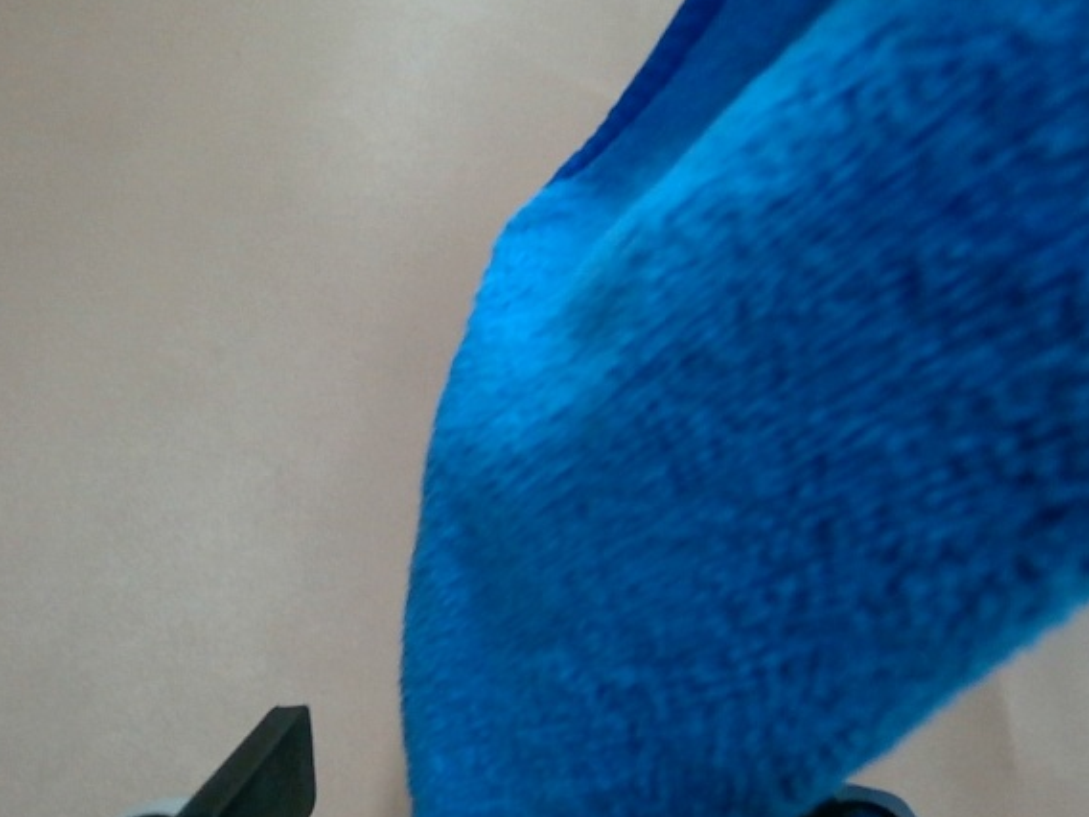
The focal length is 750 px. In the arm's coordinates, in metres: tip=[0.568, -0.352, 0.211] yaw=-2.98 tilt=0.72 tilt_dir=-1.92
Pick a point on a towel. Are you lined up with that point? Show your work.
Towel: pixel (804, 468)
Where the gripper would land if lowered vertically: (532, 718)
Error right in the image: about 0.019 m
Error up in the image: about 0.027 m
Image right, in the arm's axes = (cos(yaw), sin(yaw)) = (cos(-2.98), sin(-2.98)) = (-0.987, -0.161)
Image up, in the arm's axes = (-sin(yaw), cos(yaw)) = (0.161, -0.987)
Move = error right * image right + error up * image up = 0.019 * (-0.987, -0.161) + 0.027 * (0.161, -0.987) = (-0.014, -0.030) m
Goal = tip + move = (0.568, -0.352) + (-0.014, -0.030) = (0.554, -0.382) m
Length of the move = sqrt((-0.014)^2 + (-0.030)^2) = 0.033 m
Lined up (within 0.02 m)? 0.033 >= 0.02, so no
